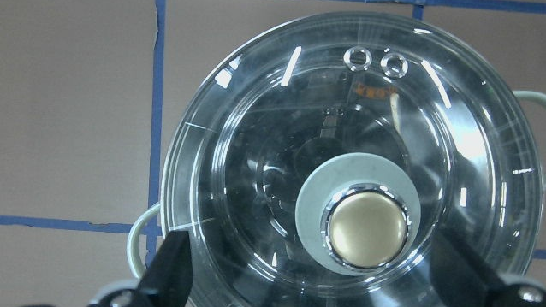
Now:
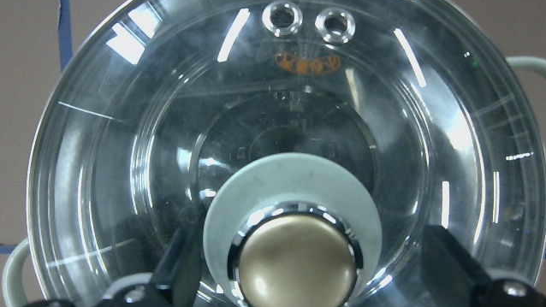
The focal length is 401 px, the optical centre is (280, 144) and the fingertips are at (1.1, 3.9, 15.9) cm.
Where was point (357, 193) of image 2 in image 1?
[405, 181]
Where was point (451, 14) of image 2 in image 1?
[474, 59]
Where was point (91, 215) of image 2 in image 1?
[197, 196]
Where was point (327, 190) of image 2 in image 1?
[385, 177]
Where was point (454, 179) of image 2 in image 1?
[470, 185]
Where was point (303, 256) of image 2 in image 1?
[372, 220]
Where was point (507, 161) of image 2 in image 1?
[514, 174]
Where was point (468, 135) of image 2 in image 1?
[483, 150]
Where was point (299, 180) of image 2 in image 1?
[365, 170]
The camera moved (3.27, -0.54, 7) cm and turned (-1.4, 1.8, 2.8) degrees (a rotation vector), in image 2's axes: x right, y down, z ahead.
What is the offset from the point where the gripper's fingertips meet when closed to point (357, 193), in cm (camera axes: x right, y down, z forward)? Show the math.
Same point in image 1: (405, 181)
Lens distortion: small
With the camera's turn undone = (405, 181) rotated by (1.4, -1.8, -2.8) degrees = (393, 165)
Shift in x = 393 - 357 = 36 px
Pixels from centre = 393 - 280 = 113 px
Depth = (focal length * move right - pixels from centre * move ahead) / shift = (401 * 3.27 - 113 * 7) / 36 = (1311.27 - 791) / 36 = 520.27 / 36 = 14.5 cm
Right of the camera = (x - centre x) * depth / focal length = (357 - 280) * 14.5 / 401 = 2.8 cm
Down from the camera = (y - centre y) * depth / focal length = (193 - 144) * 14.5 / 401 = 1.8 cm
From the fingertips = (right, down, depth) - fingertips = (2.8, 1.8, 14.5) - (1.1, 3.9, 15.9) = (1.7, -2.1, -1.4) cm
Between the fingers? no
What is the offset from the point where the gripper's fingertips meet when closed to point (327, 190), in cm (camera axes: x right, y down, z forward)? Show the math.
Same point in image 1: (385, 177)
Lens distortion: small
With the camera's turn undone = (385, 177) rotated by (1.4, -1.8, -2.8) degrees = (373, 162)
Shift in x = 373 - 327 = 46 px
Pixels from centre = 373 - 280 = 93 px
Depth = (focal length * move right - pixels from centre * move ahead) / shift = (401 * 3.27 - 93 * 7) / 46 = (1311.27 - 651) / 46 = 660.27 / 46 = 14.4 cm
Right of the camera = (x - centre x) * depth / focal length = (327 - 280) * 14.4 / 401 = 1.7 cm
Down from the camera = (y - centre y) * depth / focal length = (190 - 144) * 14.4 / 401 = 1.7 cm
From the fingertips = (right, down, depth) - fingertips = (1.7, 1.7, 14.4) - (1.1, 3.9, 15.9) = (0.6, -2.2, -1.5) cm
Between the fingers? no
